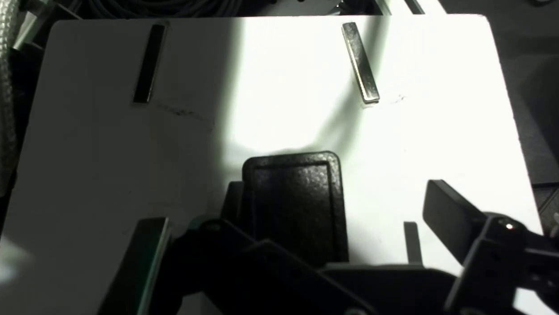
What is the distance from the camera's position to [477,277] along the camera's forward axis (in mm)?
83

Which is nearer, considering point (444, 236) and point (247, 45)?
point (444, 236)

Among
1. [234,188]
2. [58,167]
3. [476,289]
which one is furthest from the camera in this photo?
[58,167]

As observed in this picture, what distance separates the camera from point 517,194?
186mm

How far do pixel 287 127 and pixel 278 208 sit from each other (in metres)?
0.053

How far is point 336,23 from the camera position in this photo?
0.747 feet

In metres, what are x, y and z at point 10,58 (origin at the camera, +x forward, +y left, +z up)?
(0.231, 0.190, 0.070)

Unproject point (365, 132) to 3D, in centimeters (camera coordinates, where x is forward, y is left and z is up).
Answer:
(20.0, -5.2, 1.5)

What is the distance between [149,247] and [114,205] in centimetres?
10.3

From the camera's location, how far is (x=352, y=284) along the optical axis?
0.280ft

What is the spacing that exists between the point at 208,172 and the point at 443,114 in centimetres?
14.7

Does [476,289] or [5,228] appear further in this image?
[5,228]

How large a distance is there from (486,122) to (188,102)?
18.4cm

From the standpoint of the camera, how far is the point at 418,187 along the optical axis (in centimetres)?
18.8

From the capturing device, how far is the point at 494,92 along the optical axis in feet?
0.682

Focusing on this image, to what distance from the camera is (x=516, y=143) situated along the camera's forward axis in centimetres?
19.6

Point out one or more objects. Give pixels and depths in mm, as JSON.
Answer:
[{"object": "white tabletop", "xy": [467, 122], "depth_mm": 201}]

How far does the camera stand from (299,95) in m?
0.209
